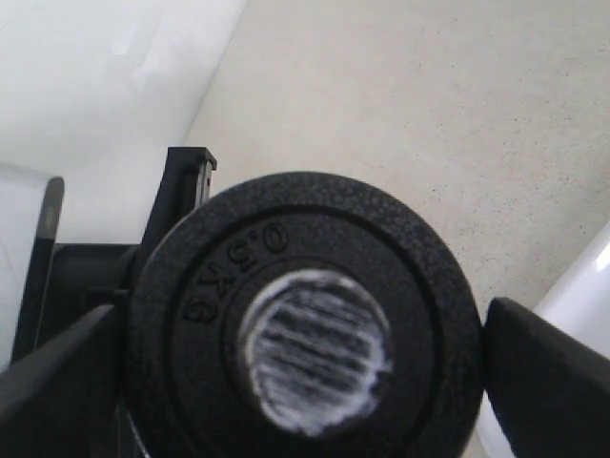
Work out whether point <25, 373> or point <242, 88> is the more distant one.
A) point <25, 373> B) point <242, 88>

B

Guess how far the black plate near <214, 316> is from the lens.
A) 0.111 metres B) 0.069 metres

A

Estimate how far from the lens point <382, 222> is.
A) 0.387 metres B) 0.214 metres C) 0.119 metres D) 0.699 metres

C

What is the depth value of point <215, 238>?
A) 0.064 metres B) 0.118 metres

B

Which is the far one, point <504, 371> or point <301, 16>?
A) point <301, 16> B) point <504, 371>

A

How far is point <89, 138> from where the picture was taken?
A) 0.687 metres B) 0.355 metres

A

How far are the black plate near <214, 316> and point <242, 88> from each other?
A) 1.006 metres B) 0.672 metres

B

